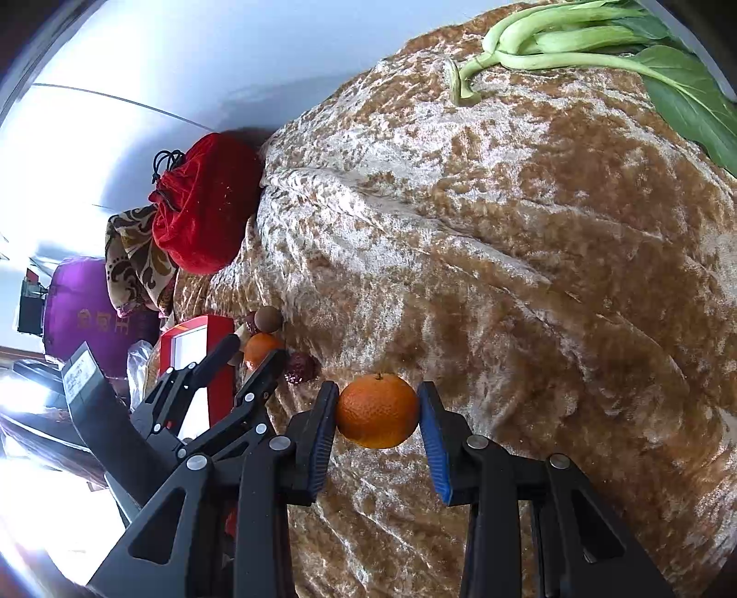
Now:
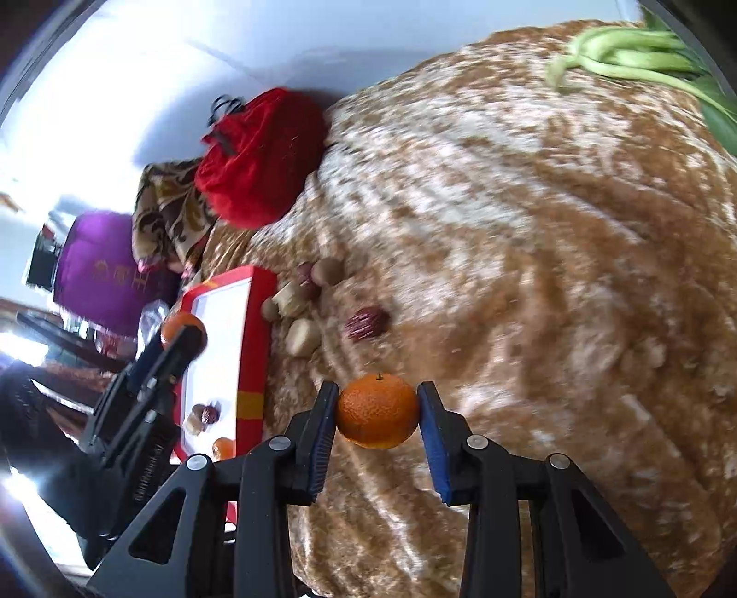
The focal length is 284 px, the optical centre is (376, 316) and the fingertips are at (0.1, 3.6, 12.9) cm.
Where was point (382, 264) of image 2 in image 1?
[307, 313]
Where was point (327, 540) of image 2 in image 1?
[299, 553]
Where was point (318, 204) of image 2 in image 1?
[253, 254]
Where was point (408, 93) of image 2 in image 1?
[326, 125]
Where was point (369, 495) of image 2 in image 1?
[322, 516]
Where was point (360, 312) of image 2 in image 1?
[296, 357]
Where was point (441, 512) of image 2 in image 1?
[378, 533]
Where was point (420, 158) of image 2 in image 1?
[328, 204]
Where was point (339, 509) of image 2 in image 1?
[301, 528]
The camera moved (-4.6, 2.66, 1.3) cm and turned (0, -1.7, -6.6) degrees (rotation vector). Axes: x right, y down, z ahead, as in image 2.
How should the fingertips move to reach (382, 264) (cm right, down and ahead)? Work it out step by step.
Same point in image 1: (307, 313)
Lens distortion: small
Corrected for the turn = (307, 313) rotated by (0, 1.7, 6.6) degrees = (317, 306)
Parallax in x = 317 - 382 = -65 px
Pixels from centre = 317 - 376 = -59 px
Depth = (focal length * move right - pixels from centre * move ahead) / parallax = (284 * (-4.6) - (-59) * 1.3) / (-65) = (-1306.4 - (-76.7)) / (-65) = -1229.7 / (-65) = 18.9 cm
Right of the camera = (x - centre x) * depth / focal length = (382 - 376) * 18.9 / 284 = 0.4 cm
Down from the camera = (y - centre y) * depth / focal length = (264 - 316) * 18.9 / 284 = -3.5 cm
From the fingertips = (right, down, depth) - fingertips = (0.4, -3.5, 18.9) - (0.1, 3.6, 12.9) = (0.3, -7.1, 6.0) cm
Between the fingers? no
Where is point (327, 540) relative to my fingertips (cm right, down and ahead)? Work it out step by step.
Same point in image 1: (299, 553)
Lens distortion: too large to triangulate
Depth by eye ≈ 15.6 cm
Right of the camera ≈ -3.5 cm
Down from the camera ≈ 16.3 cm
From the fingertips = (right, down, depth) - fingertips = (-3.5, 16.3, 15.6) - (0.1, 3.6, 12.9) = (-3.6, 12.7, 2.7) cm
Between the fingers? no
